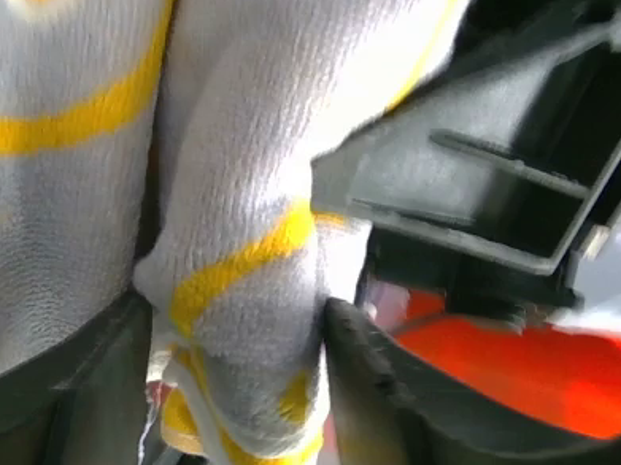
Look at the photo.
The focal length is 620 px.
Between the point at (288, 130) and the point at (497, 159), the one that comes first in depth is the point at (288, 130).
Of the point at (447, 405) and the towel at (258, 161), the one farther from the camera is the towel at (258, 161).
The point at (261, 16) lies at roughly 11.2cm from the camera.
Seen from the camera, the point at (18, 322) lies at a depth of 12.4cm.
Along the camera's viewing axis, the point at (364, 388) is 10.2cm out.
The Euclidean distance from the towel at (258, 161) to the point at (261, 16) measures 2.6cm.
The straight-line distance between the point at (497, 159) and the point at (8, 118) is 11.4cm.
